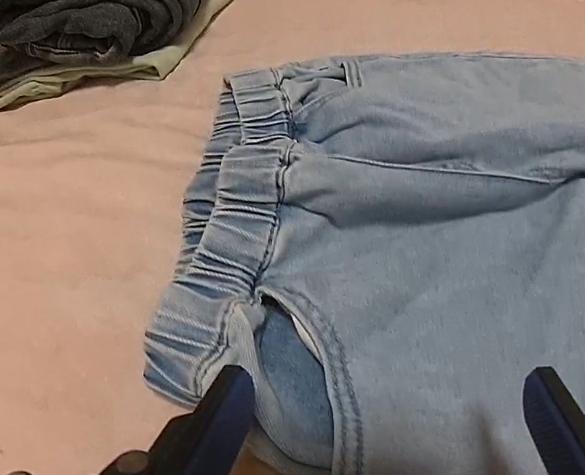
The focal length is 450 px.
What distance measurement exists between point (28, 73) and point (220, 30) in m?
0.184

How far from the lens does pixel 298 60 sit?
31.8 cm

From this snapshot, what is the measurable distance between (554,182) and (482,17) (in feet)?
0.777

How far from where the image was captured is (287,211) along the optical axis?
0.194 metres

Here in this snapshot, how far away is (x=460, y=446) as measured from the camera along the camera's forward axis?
138 mm

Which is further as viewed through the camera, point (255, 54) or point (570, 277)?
point (255, 54)

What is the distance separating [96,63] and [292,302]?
276 millimetres

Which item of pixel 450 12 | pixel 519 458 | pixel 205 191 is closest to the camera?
pixel 519 458

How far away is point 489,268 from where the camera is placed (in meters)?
0.177

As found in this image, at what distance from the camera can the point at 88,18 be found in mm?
296

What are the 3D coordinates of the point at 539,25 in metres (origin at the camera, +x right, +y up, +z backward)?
(0.219, 0.206, -0.339)

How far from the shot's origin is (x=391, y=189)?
0.630 ft

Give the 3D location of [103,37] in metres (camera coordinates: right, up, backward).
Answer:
(-0.155, 0.153, -0.304)

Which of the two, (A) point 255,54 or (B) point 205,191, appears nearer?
(B) point 205,191

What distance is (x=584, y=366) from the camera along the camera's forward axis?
0.480ft

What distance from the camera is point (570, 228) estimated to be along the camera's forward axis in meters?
0.181

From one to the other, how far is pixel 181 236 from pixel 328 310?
3.56 inches

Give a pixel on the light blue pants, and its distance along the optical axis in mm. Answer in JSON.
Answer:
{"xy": [538, 256], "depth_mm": 177}

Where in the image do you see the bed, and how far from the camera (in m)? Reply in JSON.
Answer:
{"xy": [51, 189], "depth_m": 0.256}
